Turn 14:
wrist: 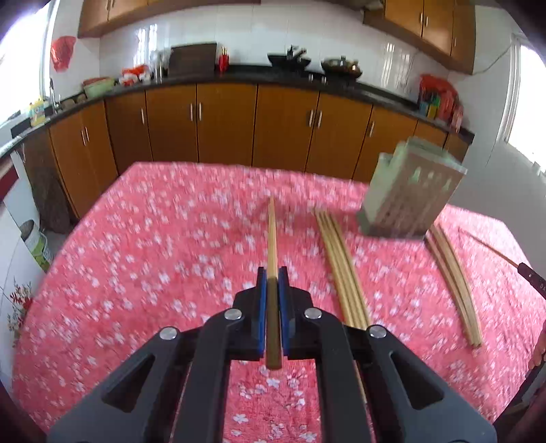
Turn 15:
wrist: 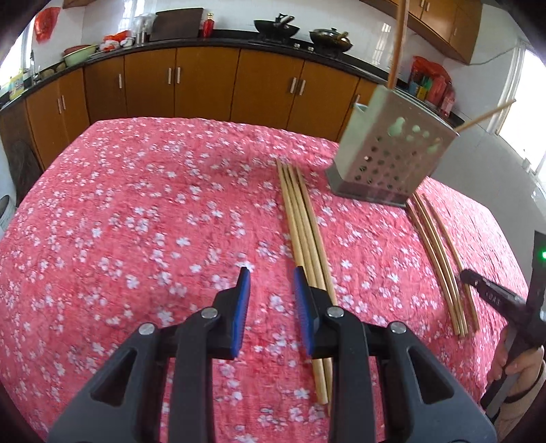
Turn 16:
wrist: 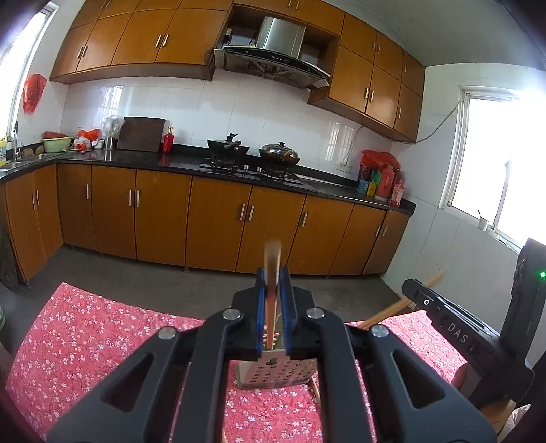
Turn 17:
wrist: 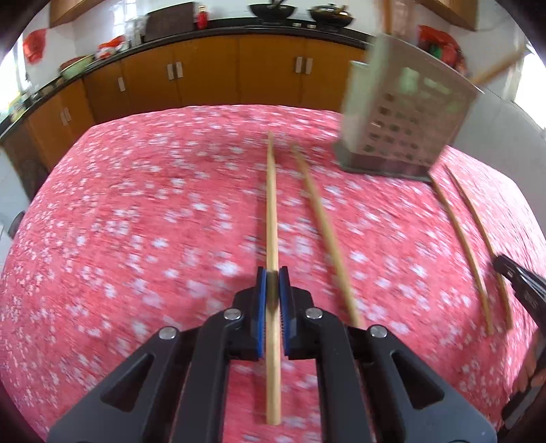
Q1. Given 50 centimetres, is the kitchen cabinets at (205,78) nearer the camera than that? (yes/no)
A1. no

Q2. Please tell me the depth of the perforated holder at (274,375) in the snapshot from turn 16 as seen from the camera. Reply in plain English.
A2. Approximately 25.9 centimetres.

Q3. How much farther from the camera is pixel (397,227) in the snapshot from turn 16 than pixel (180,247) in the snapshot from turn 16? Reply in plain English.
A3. 39.1 centimetres behind.

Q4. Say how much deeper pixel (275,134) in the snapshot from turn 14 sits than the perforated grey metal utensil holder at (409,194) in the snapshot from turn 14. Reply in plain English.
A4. My estimate is 106.1 centimetres.

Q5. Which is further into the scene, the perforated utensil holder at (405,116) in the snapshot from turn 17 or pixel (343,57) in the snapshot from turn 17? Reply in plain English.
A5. The more distant is pixel (343,57) in the snapshot from turn 17.

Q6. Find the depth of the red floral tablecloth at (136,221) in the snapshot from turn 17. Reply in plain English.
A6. Estimated at 15.0 centimetres.

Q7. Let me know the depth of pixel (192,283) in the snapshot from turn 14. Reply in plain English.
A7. I'd say 20.0 centimetres.

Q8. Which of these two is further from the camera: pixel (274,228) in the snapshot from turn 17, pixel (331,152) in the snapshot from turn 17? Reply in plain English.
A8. Pixel (331,152) in the snapshot from turn 17 is further away.

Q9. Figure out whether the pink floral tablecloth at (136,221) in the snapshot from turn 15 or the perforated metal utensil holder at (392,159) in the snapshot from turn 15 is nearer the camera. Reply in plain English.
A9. Closer: the pink floral tablecloth

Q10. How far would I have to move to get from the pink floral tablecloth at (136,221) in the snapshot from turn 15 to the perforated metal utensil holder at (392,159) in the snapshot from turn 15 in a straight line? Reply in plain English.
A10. Estimated: 28.0 centimetres.

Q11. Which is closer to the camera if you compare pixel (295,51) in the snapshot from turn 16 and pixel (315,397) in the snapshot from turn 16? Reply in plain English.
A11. That's pixel (315,397) in the snapshot from turn 16.

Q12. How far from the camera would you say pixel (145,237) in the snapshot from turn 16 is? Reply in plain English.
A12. 127.3 centimetres.

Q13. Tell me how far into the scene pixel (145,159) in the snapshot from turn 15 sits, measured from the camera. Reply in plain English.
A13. 22.4 centimetres.

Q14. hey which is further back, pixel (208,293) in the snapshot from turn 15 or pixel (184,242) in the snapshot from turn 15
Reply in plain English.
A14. I think pixel (184,242) in the snapshot from turn 15.

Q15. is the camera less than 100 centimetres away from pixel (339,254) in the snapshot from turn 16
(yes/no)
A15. no

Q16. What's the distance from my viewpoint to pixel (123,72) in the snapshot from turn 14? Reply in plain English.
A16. Depth: 115.3 centimetres.

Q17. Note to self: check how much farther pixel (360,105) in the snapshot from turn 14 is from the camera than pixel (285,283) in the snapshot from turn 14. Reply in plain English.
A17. I'd say 103.6 centimetres.

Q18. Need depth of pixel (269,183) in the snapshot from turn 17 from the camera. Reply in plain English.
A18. Approximately 17.9 centimetres.

